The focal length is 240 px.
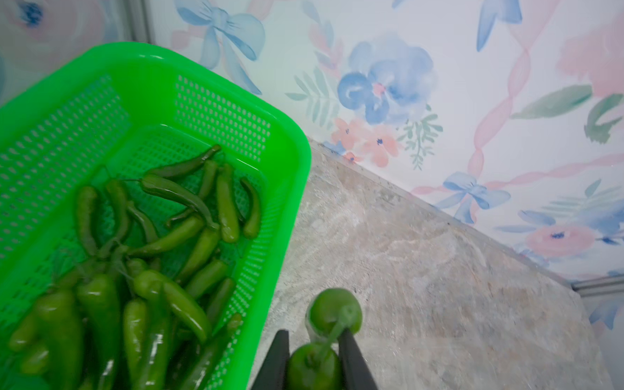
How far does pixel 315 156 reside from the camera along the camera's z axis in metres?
0.454

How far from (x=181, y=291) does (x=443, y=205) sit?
21.85 inches

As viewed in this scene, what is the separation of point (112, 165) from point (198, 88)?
0.140m

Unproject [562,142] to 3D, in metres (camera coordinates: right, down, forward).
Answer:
(0.417, -0.082, 0.393)

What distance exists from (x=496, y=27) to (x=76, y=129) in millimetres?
508

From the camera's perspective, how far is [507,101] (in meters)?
0.367

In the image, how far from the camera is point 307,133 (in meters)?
0.493

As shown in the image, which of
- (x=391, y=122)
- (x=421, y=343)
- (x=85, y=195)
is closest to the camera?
(x=85, y=195)

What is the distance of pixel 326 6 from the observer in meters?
0.336

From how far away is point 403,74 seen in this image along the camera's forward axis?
1.225ft

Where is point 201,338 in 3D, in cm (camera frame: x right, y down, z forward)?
(-10.0, 12.1, 20.9)

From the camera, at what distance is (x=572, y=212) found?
1.605 feet

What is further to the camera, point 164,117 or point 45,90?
point 164,117

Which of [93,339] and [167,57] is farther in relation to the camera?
[167,57]

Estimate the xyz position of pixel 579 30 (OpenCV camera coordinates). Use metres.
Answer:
(0.325, -0.187, 0.292)

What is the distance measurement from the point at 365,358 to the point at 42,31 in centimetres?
55.6

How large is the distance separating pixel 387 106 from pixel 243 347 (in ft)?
1.292

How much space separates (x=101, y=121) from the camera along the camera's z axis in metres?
0.279

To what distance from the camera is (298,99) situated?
44.4cm

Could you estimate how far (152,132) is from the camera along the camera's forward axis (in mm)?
340

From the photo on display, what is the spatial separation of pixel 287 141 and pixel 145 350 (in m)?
0.258

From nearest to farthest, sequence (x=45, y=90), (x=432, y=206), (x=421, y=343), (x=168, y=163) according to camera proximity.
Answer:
1. (x=45, y=90)
2. (x=168, y=163)
3. (x=421, y=343)
4. (x=432, y=206)

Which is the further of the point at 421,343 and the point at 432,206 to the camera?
the point at 432,206
